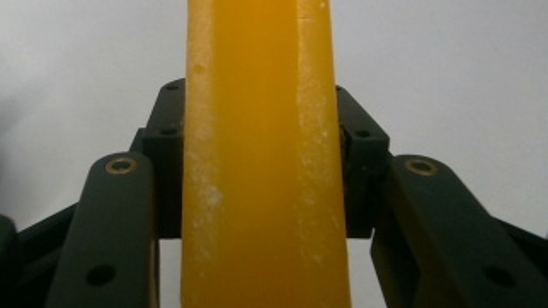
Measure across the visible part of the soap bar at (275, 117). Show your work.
True size ≈ 3.2 cm
Edges: (186, 117), (336, 117)
Size in the image = 336 - 186 = 150 px
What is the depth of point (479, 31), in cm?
24.1
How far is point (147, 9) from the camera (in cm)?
24.1
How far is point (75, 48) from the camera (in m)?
0.232
